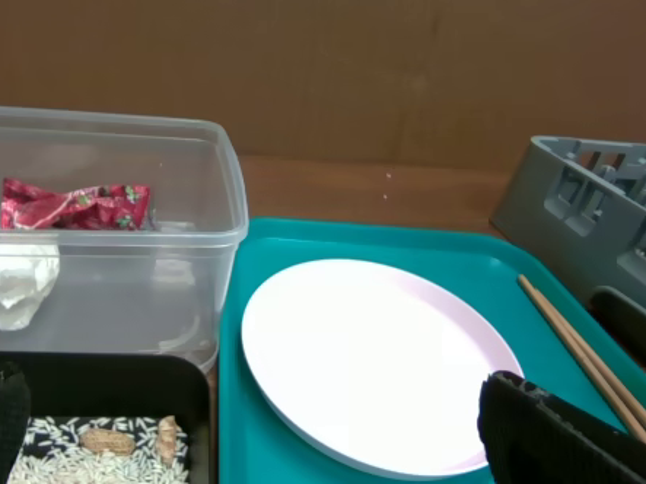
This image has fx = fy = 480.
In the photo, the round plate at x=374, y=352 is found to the right of the gripper.
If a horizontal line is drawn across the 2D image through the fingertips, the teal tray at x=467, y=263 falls above it.
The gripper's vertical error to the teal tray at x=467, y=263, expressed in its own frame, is 163 mm down.
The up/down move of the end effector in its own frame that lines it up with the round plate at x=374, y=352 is 154 mm down.
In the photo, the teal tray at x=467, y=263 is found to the right of the gripper.
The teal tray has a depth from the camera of 457 mm.
